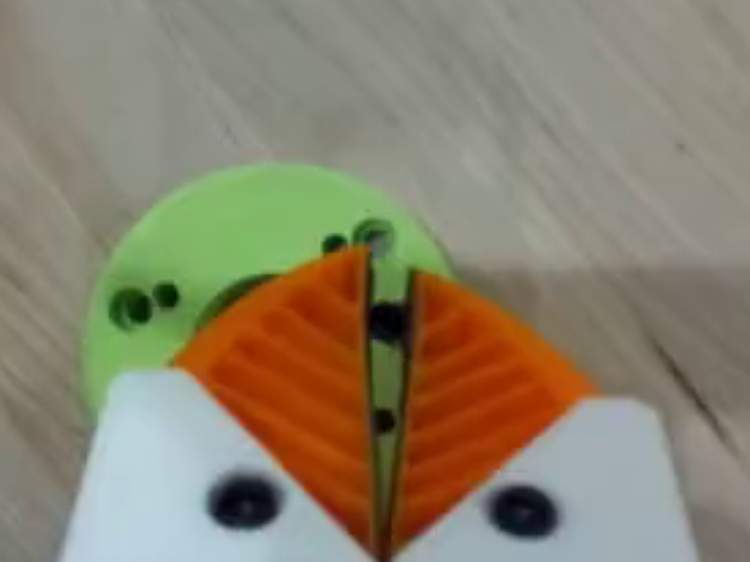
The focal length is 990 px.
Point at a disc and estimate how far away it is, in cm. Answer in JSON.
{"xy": [254, 218], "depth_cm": 22.6}
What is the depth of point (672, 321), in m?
0.24
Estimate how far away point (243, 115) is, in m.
0.25
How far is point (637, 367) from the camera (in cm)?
23.8
